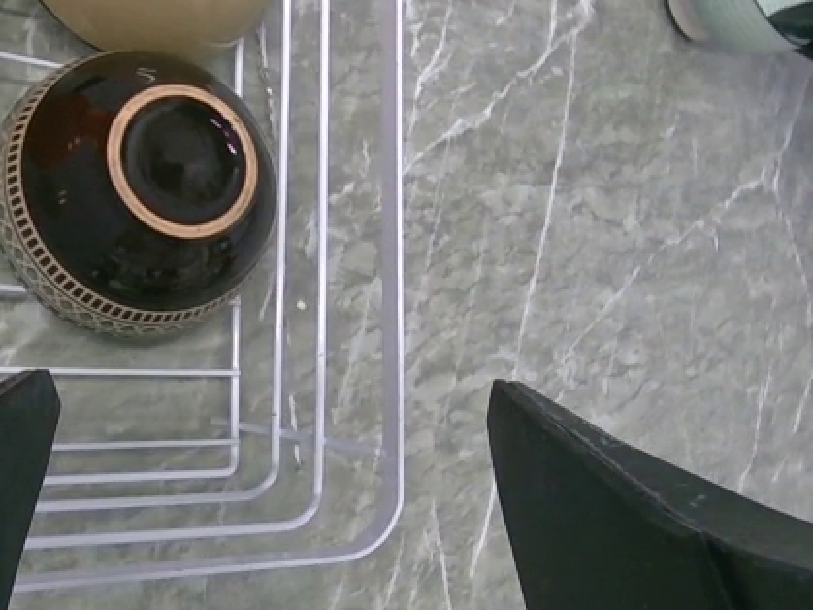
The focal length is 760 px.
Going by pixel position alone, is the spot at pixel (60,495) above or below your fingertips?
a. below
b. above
a
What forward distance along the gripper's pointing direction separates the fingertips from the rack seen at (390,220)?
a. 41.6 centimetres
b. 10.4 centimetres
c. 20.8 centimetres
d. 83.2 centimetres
b
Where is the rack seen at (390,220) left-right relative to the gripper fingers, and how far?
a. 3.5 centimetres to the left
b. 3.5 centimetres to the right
b
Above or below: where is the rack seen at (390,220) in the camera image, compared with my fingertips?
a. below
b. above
b
